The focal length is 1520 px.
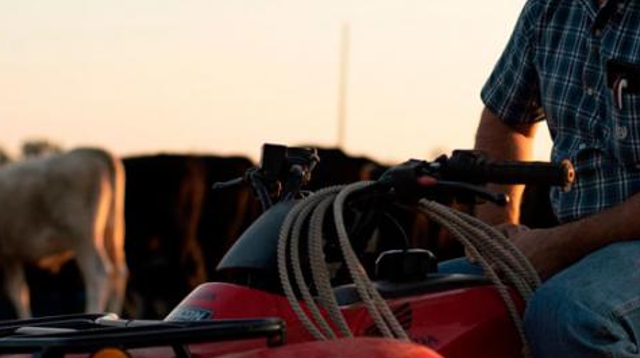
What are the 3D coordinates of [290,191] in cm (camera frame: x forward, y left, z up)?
(337, 6, -3)

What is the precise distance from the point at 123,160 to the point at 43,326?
552 inches

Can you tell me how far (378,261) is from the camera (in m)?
3.24

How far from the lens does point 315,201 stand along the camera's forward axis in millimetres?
3166

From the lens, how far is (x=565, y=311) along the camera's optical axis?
10.1 feet

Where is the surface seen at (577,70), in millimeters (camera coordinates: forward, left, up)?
(3727, -636, 267)

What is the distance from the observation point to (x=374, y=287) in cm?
307

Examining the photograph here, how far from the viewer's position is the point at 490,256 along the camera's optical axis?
3302 mm

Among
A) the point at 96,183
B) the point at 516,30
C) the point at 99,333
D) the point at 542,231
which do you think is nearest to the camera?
the point at 99,333

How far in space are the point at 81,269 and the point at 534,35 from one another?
1288 centimetres

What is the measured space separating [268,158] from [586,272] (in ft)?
2.50

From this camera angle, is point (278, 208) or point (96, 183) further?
point (96, 183)

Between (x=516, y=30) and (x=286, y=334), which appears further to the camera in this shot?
(x=516, y=30)

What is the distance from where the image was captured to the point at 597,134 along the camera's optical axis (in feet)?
11.9

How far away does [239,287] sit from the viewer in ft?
10.2

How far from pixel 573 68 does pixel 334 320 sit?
1.10 meters

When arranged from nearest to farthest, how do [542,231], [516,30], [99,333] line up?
[99,333], [542,231], [516,30]

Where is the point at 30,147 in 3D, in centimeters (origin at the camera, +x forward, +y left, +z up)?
(4237, 805, 87)

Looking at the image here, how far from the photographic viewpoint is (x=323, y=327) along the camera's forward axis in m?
2.99

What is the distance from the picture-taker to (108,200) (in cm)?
1641

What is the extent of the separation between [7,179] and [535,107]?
13.4m

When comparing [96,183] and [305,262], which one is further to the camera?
[96,183]

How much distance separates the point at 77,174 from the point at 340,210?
1371cm
